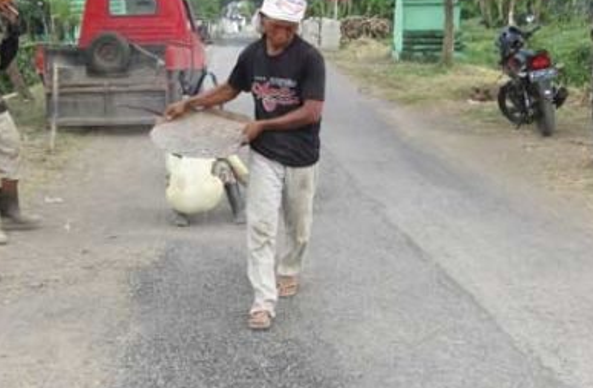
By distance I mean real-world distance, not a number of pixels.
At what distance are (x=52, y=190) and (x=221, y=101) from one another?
140 inches

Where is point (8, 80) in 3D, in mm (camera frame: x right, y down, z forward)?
(-5575, -2198, 16493)

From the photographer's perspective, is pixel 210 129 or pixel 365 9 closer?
pixel 210 129

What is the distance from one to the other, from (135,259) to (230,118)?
1333 mm

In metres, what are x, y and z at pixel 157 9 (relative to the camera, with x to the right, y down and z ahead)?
(-1.93, -2.54, 11.94)

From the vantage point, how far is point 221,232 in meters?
6.04

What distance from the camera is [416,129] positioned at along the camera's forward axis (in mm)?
11524

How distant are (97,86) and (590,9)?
19947 mm

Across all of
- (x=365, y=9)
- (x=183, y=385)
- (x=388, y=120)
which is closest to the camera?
(x=183, y=385)

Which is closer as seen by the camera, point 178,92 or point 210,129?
point 210,129

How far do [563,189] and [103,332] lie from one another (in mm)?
4748

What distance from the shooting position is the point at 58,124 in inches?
422

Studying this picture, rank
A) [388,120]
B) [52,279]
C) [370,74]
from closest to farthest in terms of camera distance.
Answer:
[52,279] → [388,120] → [370,74]

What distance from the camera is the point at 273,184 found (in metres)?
4.32

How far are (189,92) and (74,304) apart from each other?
12.3ft

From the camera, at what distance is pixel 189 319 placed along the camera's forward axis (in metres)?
4.30

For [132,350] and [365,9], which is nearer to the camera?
[132,350]

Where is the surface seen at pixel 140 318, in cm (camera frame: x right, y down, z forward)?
(-79, 63, 432)

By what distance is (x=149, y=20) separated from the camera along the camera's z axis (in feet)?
39.2

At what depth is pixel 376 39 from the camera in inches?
1385

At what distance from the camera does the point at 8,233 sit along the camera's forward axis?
602 cm

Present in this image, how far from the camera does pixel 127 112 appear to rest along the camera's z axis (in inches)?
418

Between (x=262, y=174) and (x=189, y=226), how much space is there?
2.01 meters
